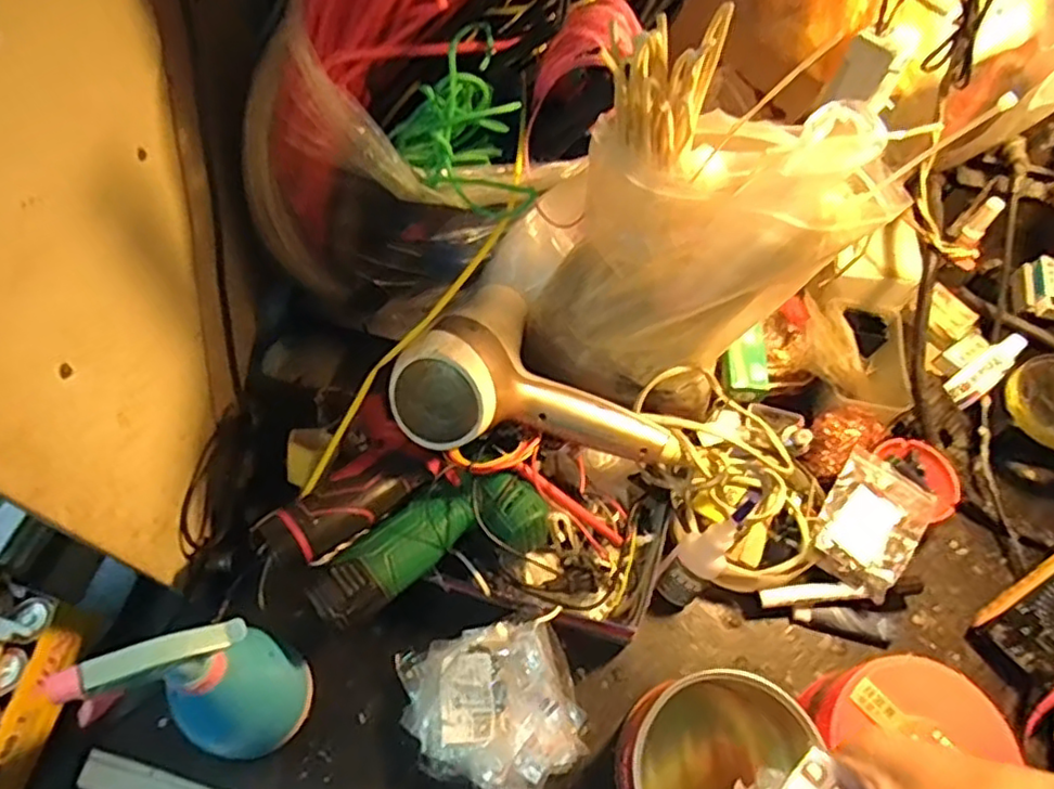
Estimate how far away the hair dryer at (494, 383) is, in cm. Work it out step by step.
Opposite edges: (395, 422), (675, 437)
Actual span ≈ 21.3 cm
Span in the image = sqrt((675 - 395)^2 + (437 - 422)^2) = 280 px
Focal length ≈ 700 px
Distance from the camera = focal length * actual span / span in the image = 700 * 21.3 / 280 = 53.2 cm
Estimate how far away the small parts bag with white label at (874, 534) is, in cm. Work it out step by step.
Opposite edges: (899, 472), (837, 578)
Actual span ≈ 10.5 cm
Span in the image = sqrt((899 - 837)^2 + (578 - 472)^2) = 123 px
Distance from the camera = focal length * actual span / span in the image = 700 * 10.5 / 123 = 59.8 cm
